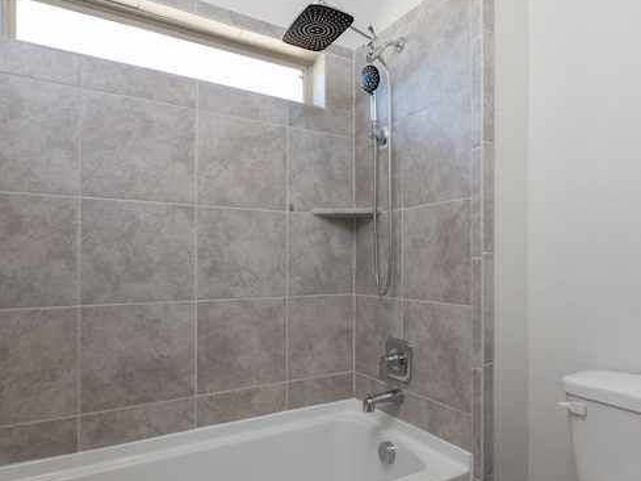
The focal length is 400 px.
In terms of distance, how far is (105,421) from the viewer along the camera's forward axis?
1387 mm

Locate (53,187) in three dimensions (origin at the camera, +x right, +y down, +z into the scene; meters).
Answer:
(-0.90, -0.18, 1.33)

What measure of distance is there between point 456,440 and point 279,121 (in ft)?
4.69

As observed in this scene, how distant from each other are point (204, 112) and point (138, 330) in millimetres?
871

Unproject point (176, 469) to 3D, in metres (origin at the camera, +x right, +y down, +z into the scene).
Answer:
(-0.53, 0.84, 1.44)

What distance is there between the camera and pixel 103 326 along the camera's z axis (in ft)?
4.57

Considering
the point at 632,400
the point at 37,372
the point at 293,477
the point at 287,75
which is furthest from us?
the point at 287,75

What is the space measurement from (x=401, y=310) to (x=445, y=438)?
0.49 meters

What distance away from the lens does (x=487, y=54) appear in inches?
53.5

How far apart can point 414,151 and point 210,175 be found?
81 cm

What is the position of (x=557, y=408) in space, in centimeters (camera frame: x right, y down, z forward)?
(79, 56, 134)

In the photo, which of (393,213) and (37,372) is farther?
(393,213)

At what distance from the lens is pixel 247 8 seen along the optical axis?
1.72m

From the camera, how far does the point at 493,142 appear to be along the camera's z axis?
1369 millimetres

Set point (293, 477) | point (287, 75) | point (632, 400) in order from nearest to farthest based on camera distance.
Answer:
point (632, 400) < point (293, 477) < point (287, 75)

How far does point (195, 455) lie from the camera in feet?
4.85

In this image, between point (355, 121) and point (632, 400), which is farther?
point (355, 121)

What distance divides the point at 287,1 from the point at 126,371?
1.67 m

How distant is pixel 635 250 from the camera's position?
3.87ft

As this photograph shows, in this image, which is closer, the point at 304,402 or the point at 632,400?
the point at 632,400

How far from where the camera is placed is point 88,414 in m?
1.36

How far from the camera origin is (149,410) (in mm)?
1458

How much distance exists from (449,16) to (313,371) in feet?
4.97
